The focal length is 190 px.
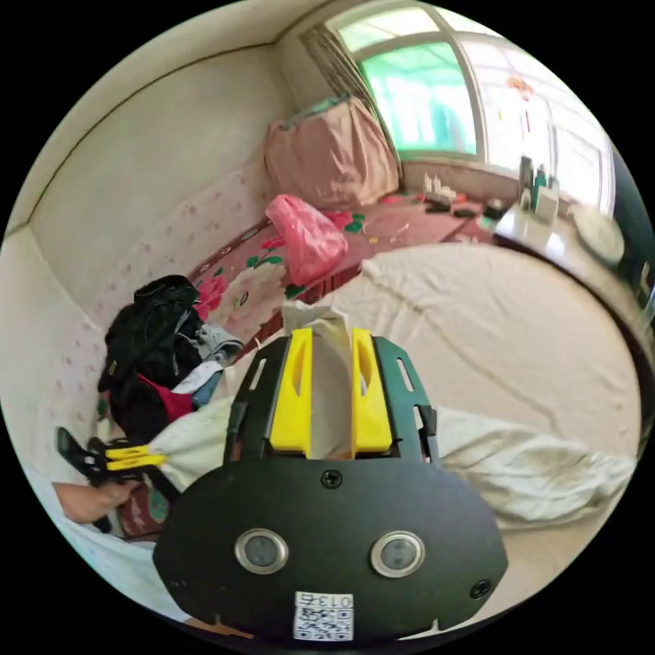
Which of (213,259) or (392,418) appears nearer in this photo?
(392,418)

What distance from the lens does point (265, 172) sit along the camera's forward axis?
1.327 metres

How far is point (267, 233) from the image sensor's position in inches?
49.69

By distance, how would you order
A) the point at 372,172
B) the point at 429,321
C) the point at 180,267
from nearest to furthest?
the point at 429,321 → the point at 372,172 → the point at 180,267

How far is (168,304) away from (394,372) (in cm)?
51.9

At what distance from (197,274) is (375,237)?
4.643 feet

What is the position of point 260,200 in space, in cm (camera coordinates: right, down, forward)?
(-63.3, -121.5, 144.6)

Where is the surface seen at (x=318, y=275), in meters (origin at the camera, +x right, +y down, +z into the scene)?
(-0.040, -0.198, 0.632)

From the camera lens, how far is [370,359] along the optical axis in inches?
3.57

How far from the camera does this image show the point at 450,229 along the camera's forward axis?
0.629m

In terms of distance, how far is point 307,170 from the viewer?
43.38 inches

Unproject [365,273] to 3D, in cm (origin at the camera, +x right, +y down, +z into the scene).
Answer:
(9.6, -16.1, 49.8)

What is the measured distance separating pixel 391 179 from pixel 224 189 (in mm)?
1364

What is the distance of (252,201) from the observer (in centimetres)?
141.1

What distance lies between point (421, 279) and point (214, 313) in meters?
0.869

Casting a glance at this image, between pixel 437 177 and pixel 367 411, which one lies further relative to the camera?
pixel 437 177

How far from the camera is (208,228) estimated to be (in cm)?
134.6

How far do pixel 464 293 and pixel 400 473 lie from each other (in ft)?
1.519

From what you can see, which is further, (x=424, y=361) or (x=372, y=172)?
(x=372, y=172)

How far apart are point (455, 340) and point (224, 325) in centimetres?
78.2

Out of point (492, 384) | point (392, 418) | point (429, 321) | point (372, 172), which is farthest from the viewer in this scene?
point (372, 172)

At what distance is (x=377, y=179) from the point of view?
998mm

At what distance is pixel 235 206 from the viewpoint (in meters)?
1.364
